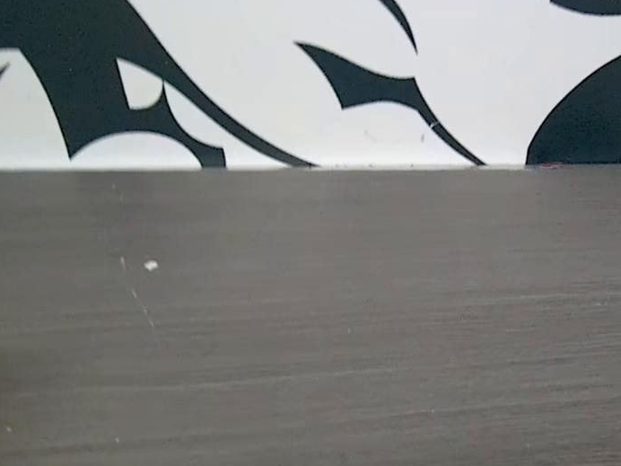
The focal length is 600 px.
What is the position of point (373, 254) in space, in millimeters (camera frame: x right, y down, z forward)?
(47, 15, 430)

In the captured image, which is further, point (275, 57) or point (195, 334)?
point (275, 57)

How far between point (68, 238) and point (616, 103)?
431 millimetres

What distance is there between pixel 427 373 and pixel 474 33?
0.261 meters

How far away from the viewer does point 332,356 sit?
35.8 cm

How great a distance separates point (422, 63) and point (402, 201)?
105 millimetres

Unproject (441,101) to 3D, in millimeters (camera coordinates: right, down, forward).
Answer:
(110, -103, 499)

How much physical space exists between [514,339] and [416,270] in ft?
0.284

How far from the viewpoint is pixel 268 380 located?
350mm

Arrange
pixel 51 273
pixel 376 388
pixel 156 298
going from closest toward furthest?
pixel 376 388, pixel 156 298, pixel 51 273

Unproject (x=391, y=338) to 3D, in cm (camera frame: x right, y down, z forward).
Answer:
(5.0, 6.0, 36.4)

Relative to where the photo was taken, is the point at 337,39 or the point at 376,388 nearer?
the point at 376,388

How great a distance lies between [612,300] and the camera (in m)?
0.368

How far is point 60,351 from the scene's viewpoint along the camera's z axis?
0.384 metres

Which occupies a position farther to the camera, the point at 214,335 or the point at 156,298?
the point at 156,298

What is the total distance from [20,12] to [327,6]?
20.9 cm

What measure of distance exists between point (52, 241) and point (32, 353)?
10.3 cm

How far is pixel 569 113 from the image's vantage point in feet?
1.606

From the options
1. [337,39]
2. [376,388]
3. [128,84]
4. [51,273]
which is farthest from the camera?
[128,84]

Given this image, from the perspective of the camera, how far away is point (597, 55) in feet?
1.508

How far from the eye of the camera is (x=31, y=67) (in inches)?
20.68

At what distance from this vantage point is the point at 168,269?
1.430 feet

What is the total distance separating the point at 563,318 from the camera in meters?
0.360
